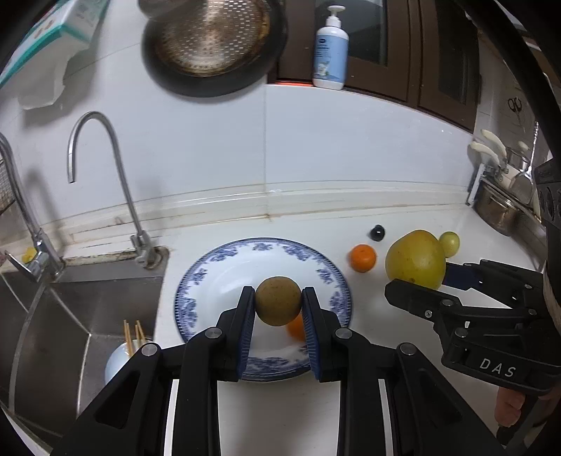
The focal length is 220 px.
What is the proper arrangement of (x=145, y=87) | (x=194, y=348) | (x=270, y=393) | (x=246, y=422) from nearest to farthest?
(x=194, y=348), (x=246, y=422), (x=270, y=393), (x=145, y=87)

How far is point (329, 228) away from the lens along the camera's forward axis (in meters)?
0.393

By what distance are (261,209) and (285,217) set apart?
49 millimetres

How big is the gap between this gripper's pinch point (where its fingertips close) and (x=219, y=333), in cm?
6.0

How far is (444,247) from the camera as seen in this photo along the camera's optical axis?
31.7 cm

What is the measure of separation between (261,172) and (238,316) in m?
0.329

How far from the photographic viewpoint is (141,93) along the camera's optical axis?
9.28 inches

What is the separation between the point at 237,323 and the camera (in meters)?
0.084

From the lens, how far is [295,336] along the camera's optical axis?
7.90 inches

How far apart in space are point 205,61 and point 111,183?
0.277 meters

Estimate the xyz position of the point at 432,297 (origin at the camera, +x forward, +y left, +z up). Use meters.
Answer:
(0.100, -0.091, -0.035)

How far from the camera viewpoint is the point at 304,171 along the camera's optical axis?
1.294 ft

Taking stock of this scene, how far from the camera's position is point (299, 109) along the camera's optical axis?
12.57 inches

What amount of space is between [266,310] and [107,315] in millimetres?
291

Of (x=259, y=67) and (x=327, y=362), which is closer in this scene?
(x=327, y=362)

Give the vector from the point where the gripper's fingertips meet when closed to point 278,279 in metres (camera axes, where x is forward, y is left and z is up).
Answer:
(-0.014, 0.000, 0.012)

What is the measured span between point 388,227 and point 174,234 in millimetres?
420

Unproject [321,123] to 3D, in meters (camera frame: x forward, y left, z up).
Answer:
(0.341, -0.079, 0.206)

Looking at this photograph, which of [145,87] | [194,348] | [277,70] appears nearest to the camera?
[194,348]

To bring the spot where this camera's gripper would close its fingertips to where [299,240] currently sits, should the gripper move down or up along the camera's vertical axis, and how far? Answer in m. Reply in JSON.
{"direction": "up", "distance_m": 0.031}

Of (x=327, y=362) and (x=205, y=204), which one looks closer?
(x=327, y=362)

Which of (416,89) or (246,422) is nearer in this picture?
(246,422)

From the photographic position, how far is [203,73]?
0.223m

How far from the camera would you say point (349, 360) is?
60mm

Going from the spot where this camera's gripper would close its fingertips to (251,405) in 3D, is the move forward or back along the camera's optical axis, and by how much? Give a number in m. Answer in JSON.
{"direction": "forward", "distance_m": 0.026}

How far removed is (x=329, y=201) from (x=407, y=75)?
15.76 inches

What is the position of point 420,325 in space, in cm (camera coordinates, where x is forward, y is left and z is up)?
(22.1, -18.7, -11.4)
